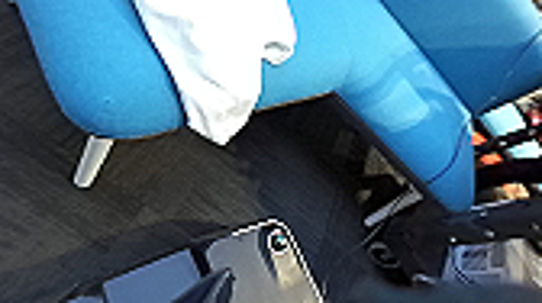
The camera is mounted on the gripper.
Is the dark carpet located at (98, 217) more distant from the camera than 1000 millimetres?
No
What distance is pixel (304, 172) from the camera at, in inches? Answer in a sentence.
Looking through the camera, pixel (304, 172) is about 46.9 inches away.
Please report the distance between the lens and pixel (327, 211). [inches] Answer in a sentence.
Along the camera's viewing axis, pixel (327, 211) is 47.1 inches out.
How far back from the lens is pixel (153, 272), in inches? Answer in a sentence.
The distance from the camera to pixel (153, 272) is 22.1 inches.
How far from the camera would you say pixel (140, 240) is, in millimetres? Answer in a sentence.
From the lens, pixel (140, 240) is about 745 millimetres away.
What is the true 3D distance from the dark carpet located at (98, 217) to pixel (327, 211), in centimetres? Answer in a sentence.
Measured in 3D, the distance from the dark carpet located at (98, 217) to pixel (327, 211) is 82.8 centimetres.
